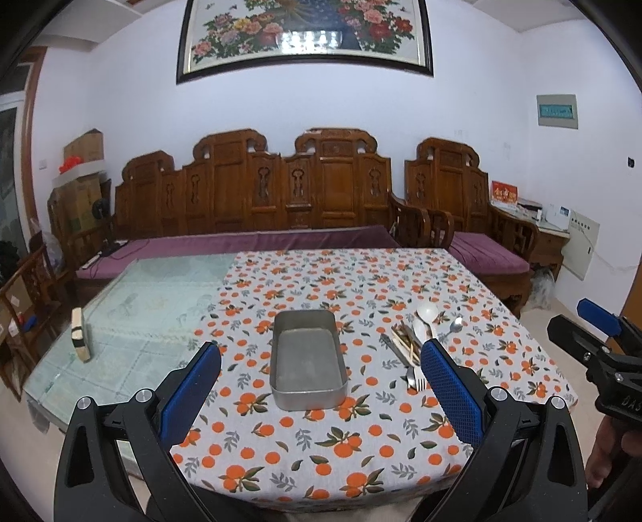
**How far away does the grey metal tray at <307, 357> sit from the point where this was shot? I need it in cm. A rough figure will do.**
Around 46 centimeters

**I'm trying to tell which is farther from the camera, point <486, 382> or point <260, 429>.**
Point <486, 382>

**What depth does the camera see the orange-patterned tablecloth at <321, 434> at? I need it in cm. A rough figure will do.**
Around 32 centimeters

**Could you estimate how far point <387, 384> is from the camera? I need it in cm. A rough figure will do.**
Around 40 centimeters

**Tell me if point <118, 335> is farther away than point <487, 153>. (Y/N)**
N

